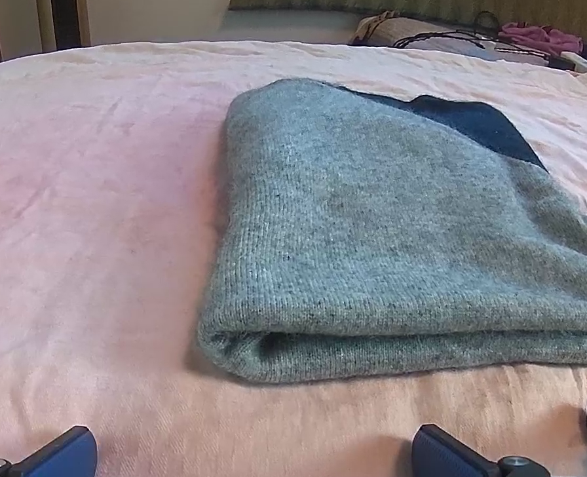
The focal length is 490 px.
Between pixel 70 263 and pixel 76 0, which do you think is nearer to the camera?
pixel 70 263

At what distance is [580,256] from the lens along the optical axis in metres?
0.190

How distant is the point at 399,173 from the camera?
22.8 centimetres

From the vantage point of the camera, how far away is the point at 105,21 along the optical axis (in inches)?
50.95

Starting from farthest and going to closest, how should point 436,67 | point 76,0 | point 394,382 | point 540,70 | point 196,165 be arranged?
1. point 76,0
2. point 540,70
3. point 436,67
4. point 196,165
5. point 394,382

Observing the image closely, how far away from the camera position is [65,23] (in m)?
1.082

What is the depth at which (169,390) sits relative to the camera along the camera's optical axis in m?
0.153

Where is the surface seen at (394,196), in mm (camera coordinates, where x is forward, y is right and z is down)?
(217, 45, -20)

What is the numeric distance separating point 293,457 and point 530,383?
9.4 cm

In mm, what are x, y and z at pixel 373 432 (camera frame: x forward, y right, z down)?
(145, 26, 60)

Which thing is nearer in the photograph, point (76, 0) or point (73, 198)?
point (73, 198)

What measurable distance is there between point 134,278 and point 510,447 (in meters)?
0.162

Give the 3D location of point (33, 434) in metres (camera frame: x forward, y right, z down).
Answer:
(0.132, -0.083, 0.061)

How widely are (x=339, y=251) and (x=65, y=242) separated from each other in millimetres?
134

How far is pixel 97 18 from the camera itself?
1.282 m

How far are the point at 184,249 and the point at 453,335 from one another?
0.125 metres

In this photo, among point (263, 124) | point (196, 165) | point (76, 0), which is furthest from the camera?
point (76, 0)

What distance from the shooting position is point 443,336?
165mm

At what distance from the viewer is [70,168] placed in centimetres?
29.8

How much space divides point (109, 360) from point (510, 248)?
16.5 cm

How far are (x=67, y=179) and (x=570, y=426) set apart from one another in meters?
0.297

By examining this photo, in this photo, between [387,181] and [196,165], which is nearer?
[387,181]

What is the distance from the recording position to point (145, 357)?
0.541 feet
